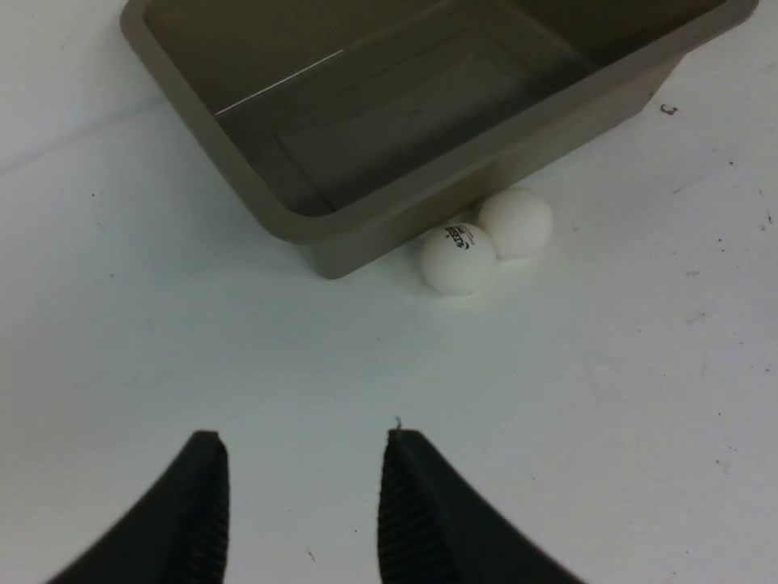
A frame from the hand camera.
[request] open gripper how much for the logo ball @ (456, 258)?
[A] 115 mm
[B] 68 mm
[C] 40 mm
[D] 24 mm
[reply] C
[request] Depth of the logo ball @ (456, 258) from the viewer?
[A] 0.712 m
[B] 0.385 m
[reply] B
